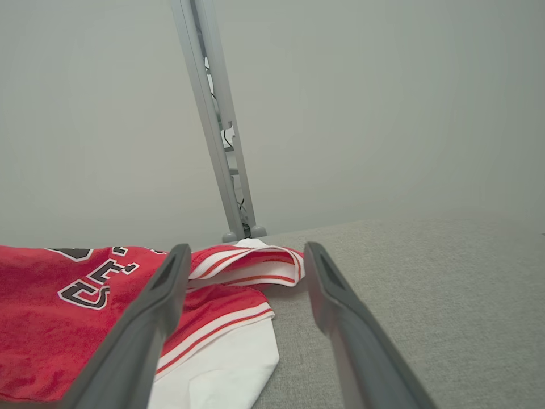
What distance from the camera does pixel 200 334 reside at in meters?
0.218

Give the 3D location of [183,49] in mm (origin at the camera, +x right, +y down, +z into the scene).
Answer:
(-171, -294, 540)

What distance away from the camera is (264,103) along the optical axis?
1.950 ft

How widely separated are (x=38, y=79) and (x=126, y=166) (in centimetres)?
22.9

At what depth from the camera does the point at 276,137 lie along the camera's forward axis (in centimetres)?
62.2

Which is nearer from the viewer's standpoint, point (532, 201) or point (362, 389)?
point (362, 389)

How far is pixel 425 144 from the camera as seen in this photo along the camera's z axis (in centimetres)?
65.1

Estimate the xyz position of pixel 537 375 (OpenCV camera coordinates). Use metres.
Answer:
(0.165, 0.106, 0.175)

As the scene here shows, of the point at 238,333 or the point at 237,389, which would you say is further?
the point at 238,333

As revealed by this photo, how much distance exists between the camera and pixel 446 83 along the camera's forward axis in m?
0.605

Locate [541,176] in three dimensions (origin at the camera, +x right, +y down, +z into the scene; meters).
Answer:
(0.619, -0.063, 0.698)

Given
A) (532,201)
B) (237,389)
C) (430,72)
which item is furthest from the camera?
(532,201)

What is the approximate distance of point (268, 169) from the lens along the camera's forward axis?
649mm

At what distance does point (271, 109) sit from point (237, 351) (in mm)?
502

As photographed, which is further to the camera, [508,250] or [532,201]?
[532,201]

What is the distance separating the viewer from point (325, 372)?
189mm

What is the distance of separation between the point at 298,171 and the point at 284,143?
0.072 metres

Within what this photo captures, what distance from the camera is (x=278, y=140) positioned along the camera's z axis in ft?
2.049

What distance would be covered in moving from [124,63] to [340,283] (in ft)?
2.031

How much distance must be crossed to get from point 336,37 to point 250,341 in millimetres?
560

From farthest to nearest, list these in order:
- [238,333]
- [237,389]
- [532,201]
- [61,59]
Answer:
[532,201]
[61,59]
[238,333]
[237,389]

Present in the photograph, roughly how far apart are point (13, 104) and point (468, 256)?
2.649ft

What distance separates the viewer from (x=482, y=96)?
0.620 m
